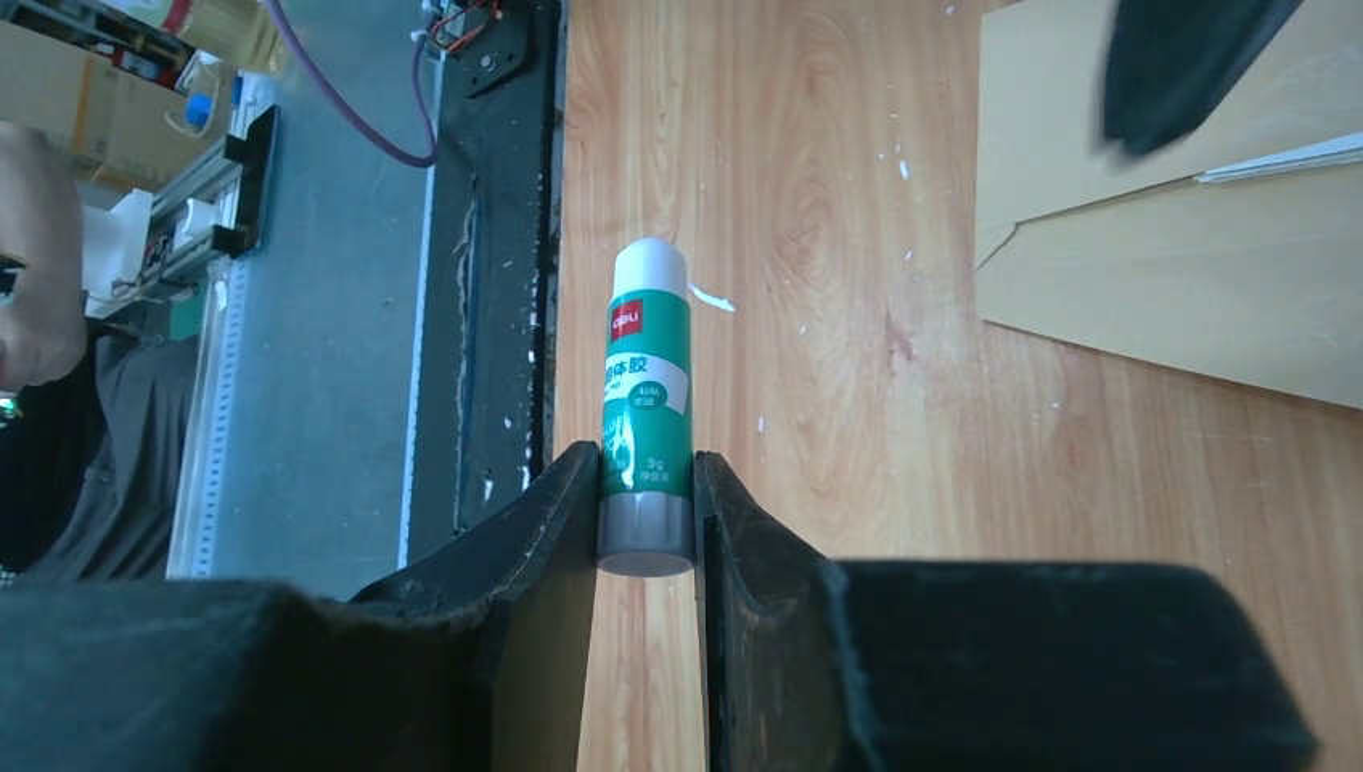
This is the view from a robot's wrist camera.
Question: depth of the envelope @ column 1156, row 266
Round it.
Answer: approx. 23 centimetres

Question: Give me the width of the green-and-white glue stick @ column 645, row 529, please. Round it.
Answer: approx. 2 centimetres

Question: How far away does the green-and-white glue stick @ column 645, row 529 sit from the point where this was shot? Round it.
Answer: approx. 13 centimetres

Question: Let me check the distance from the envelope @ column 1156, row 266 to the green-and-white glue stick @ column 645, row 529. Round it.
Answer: approx. 20 centimetres

